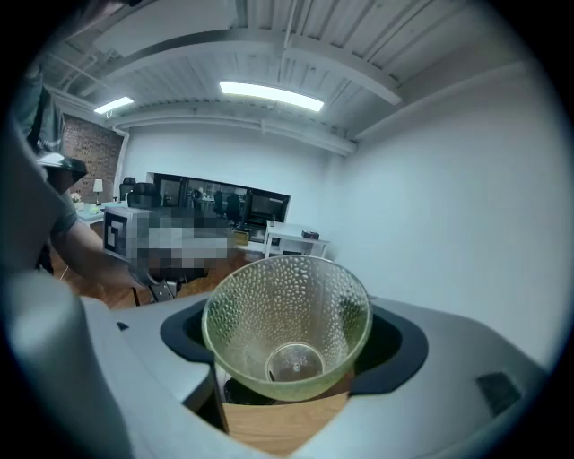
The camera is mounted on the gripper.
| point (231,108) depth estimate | 1.515 m |
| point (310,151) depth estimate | 2.350 m |
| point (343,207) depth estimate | 1.968 m |
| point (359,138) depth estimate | 1.647 m |
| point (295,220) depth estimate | 2.604 m |
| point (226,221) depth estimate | 2.667 m |
